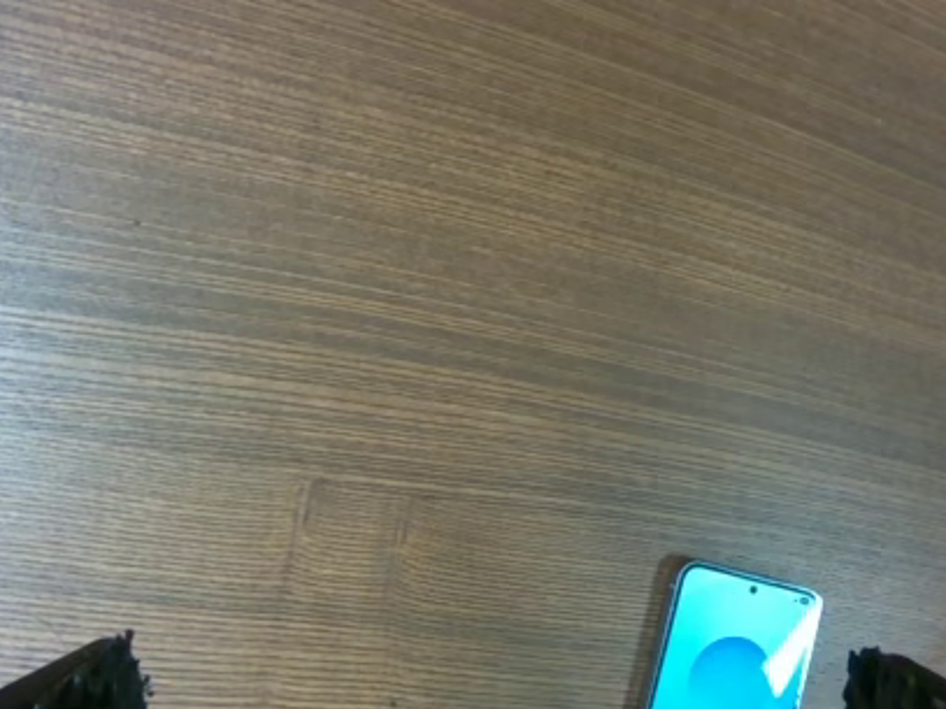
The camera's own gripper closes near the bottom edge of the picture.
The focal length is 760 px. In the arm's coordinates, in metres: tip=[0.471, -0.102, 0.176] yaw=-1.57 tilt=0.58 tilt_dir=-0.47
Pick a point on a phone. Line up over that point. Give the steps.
Phone: at (744, 617)
Where the gripper would land: (358, 539)
Offset right in the image ≈ 0.158 m
Offset up in the image ≈ -0.035 m
Image right, in the arm's axes = (cos(yaw), sin(yaw)) = (cos(-1.57), sin(-1.57)) = (0.001, -1.000)
Image up, in the arm's axes = (-sin(yaw), cos(yaw)) = (1.000, 0.001)
Move = offset right × image right + offset up × image up = 0.158 × (0.001, -1.000) + (-0.035) × (1.000, 0.001) = (-0.035, -0.158) m
Goal = tip + move = (0.471, -0.102) + (-0.035, -0.158) = (0.436, -0.260) m
Length of the move = √((-0.035)² + (-0.158)²) = 0.162 m
Already lined up (within 0.02 m)? 0.162 ≥ 0.02, so no
